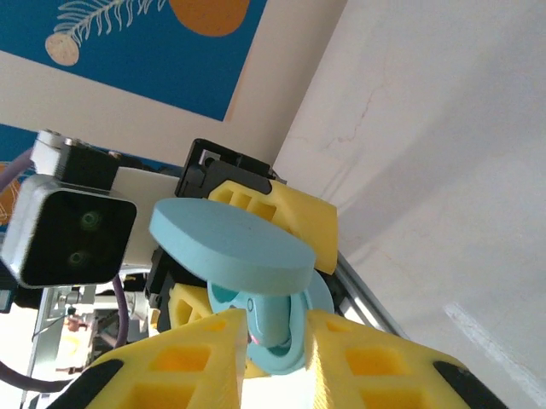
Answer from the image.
<question>distance camera the spot at pixel (61, 106)
A rough figure will do. Don't use digits.</question>
<answer>sixty centimetres</answer>
<question>distance camera the spot at pixel (202, 209)
A rough figure will do. Don't use digits.</question>
<answer>eleven centimetres</answer>
<question>distance camera the spot at pixel (45, 54)
A rough figure will do. Don't use digits.</question>
<answer>fifty-six centimetres</answer>
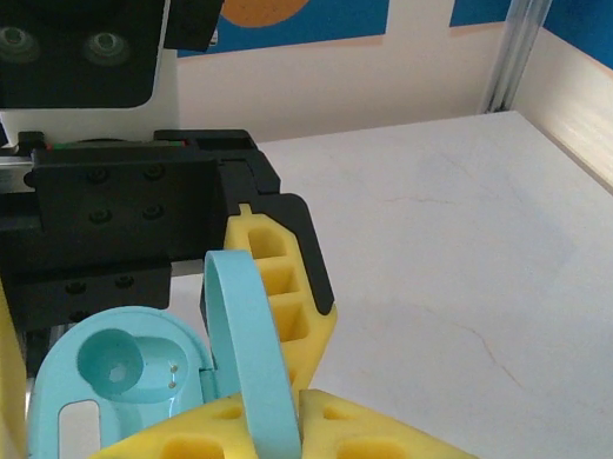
<question>distance camera the spot at pixel (222, 371)
A rough figure will do. Don't use digits.</question>
<answer>ten centimetres</answer>
<question>distance camera the spot at pixel (361, 326)
A rough figure will do. Don't use digits.</question>
<answer>forty-nine centimetres</answer>
<question>distance camera the spot at pixel (379, 78)
A rough figure will do. Don't use digits.</question>
<answer>seventy-eight centimetres</answer>
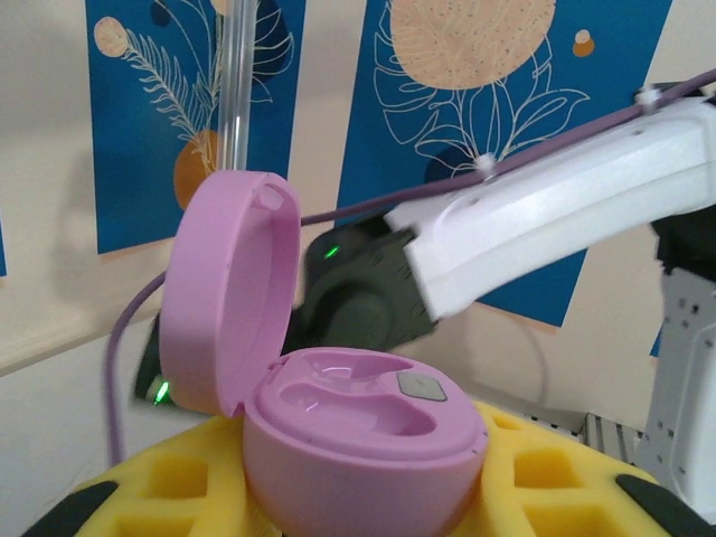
<question>distance camera the spot at pixel (691, 165)
A rough figure will do. Don't use digits.</question>
<answer>twenty-two centimetres</answer>
<question>distance camera the spot at pixel (191, 483)
A rough figure will do. Don't use digits.</question>
<answer>seven centimetres</answer>
<question>distance camera the spot at pixel (394, 291)
A rough figure will do. Don't use digits.</question>
<answer>twenty-two centimetres</answer>
